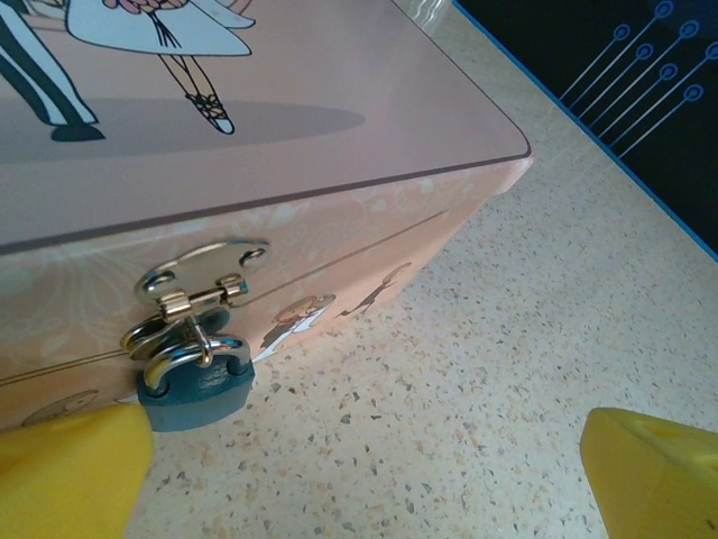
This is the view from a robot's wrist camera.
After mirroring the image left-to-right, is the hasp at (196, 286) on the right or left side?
Right.
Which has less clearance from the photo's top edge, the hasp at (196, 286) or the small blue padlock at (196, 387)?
The hasp.
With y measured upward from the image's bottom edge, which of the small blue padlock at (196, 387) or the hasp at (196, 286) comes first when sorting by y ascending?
The small blue padlock.
